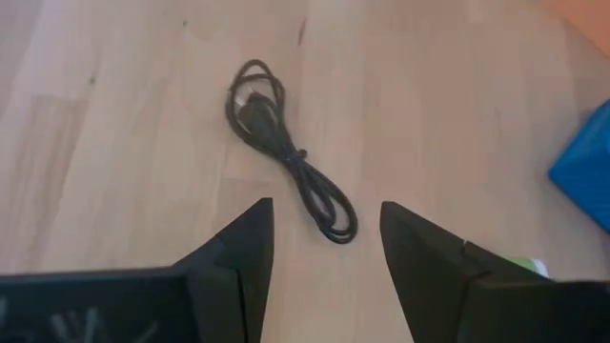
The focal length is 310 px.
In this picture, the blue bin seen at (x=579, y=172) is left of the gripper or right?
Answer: right
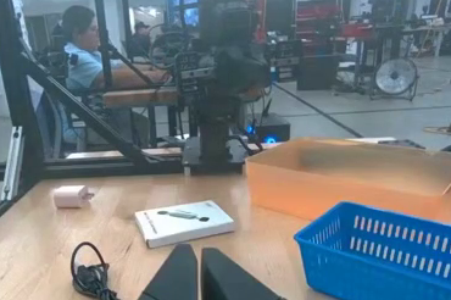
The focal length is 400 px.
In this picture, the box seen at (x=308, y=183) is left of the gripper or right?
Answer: right
